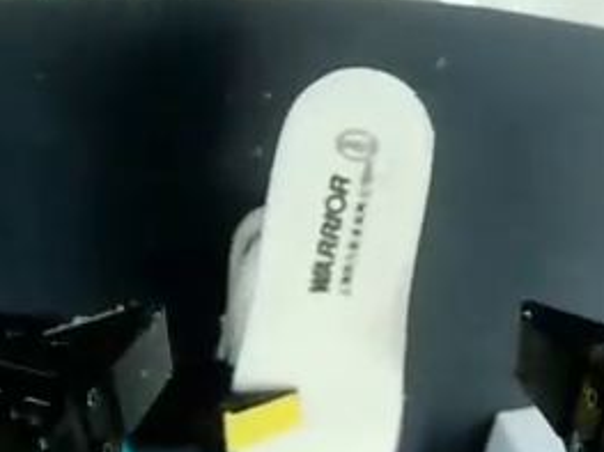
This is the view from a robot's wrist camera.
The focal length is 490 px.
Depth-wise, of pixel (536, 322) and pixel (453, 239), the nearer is pixel (536, 322).
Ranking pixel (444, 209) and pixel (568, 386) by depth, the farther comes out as pixel (444, 209).
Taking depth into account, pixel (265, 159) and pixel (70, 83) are 15.9 cm apart.
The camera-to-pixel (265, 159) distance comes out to 34.4 cm.
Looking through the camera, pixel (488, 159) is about 34.6 cm away.
